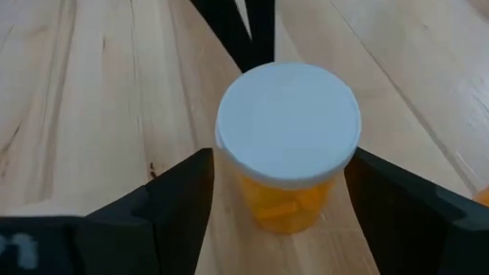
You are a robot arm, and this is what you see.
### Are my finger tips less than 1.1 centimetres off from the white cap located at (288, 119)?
No.

